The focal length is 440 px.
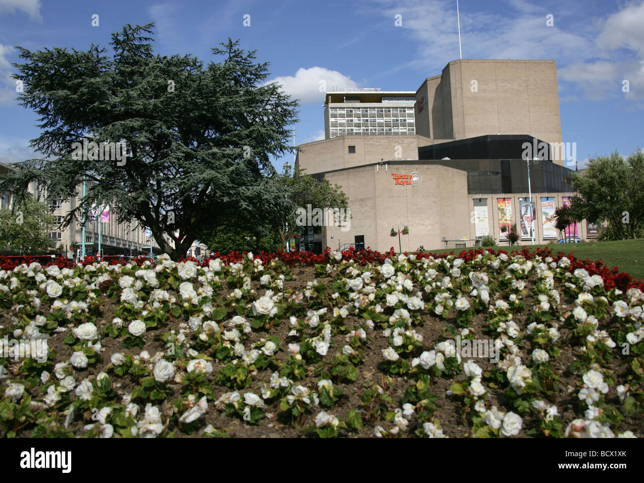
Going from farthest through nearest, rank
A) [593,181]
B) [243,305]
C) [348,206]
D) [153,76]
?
[348,206] → [593,181] → [153,76] → [243,305]

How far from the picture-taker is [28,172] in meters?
16.4

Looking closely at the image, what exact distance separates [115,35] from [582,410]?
21.6 metres

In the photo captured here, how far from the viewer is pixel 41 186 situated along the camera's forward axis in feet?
56.4

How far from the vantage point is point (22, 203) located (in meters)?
19.4

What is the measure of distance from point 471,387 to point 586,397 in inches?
33.5

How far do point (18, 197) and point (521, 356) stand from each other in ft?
62.1

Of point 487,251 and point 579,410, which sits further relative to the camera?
point 487,251

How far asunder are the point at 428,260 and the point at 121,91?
15.8 meters

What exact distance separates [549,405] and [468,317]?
133 cm

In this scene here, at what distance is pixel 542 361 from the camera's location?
3943mm

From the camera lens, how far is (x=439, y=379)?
13.4 feet

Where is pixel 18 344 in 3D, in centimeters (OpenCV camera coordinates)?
(-310, 105, 446)

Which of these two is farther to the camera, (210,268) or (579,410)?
(210,268)

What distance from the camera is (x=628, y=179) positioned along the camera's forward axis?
36267 mm

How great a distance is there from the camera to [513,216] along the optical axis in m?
56.1

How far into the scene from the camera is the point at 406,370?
13.2 feet

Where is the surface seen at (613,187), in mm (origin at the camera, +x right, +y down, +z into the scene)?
(24630, -4540, 36708)

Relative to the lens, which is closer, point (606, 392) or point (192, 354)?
point (606, 392)

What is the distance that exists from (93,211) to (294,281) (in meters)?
14.4

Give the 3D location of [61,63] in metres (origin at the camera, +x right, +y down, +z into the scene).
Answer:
(-10.37, -7.08, 17.39)

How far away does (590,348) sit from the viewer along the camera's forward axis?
4.09 meters

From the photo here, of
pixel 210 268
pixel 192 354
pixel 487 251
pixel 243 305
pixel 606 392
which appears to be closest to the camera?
pixel 606 392
